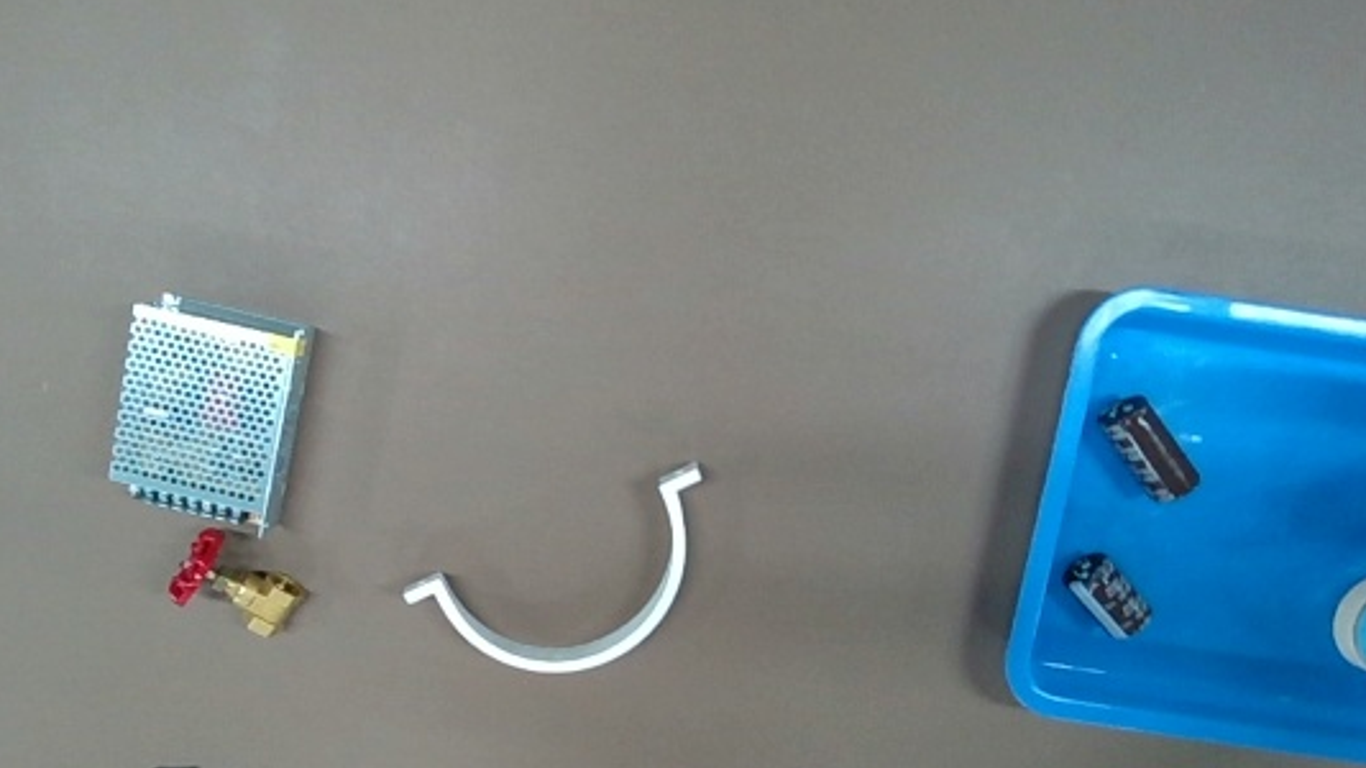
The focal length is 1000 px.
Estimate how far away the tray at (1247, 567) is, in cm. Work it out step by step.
Actual size ≈ 26.3 cm
Edge pixels: (1183, 736), (1244, 303)
Size in the image = sqrt((1244 - 1183)^2 + (736 - 303)^2) = 437 px
Depth = focal length * actual size / size in the image = 1000 * 26.3 / 437 = 60.2 cm
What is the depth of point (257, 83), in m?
0.59
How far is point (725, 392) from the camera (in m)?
0.61
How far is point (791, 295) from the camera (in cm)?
60.1
